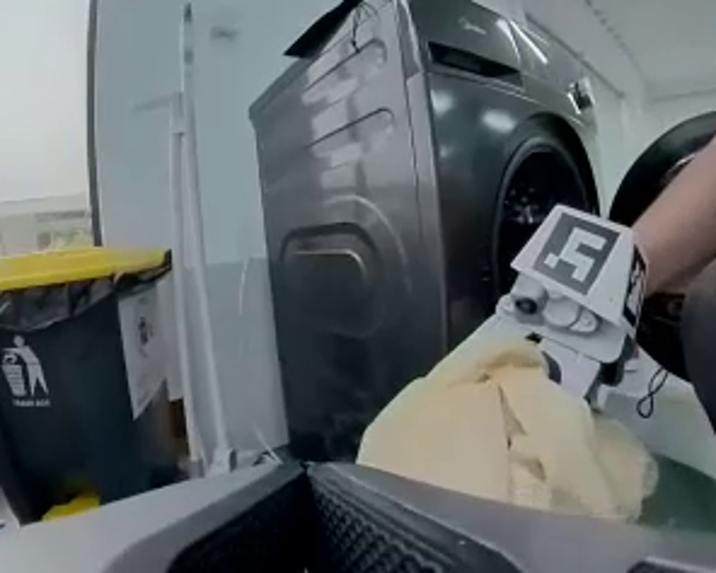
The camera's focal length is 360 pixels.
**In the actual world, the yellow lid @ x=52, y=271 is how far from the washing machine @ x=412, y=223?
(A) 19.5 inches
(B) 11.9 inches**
(A)

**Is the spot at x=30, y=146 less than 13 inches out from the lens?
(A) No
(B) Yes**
(A)

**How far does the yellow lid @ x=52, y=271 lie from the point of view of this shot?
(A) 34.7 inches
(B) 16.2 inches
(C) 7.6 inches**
(B)

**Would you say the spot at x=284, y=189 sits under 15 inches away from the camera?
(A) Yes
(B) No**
(B)

